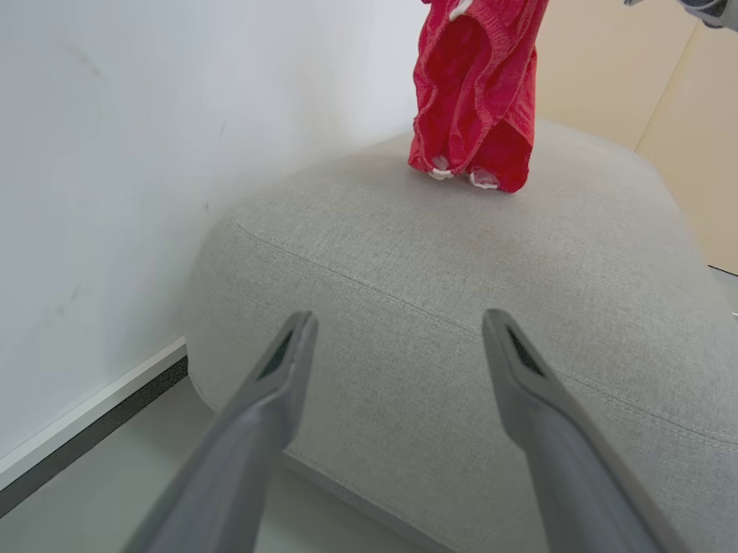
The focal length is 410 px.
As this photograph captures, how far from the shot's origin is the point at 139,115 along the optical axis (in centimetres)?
41.7

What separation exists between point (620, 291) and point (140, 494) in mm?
568

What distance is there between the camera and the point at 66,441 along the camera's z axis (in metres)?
0.47

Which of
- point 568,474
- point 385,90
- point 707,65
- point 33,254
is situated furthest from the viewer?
point 707,65

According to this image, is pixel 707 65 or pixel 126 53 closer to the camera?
pixel 126 53

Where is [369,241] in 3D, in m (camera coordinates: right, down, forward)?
(0.001, -0.032, 0.370)

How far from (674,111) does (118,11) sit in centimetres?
150.2

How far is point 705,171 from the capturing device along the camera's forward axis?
1266 millimetres

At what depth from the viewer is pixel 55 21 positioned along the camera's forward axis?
12.73 inches

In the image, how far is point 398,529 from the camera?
1.401 feet

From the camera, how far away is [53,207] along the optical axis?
376 mm

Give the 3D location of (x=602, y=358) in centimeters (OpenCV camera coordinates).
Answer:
(17.9, 6.3, 30.1)

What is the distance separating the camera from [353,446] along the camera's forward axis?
37.7cm

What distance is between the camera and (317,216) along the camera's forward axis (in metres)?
0.39

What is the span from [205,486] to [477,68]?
418 mm

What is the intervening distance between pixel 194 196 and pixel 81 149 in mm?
151

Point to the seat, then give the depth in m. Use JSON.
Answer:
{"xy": [481, 256], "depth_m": 0.366}

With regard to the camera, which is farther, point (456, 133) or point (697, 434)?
point (456, 133)
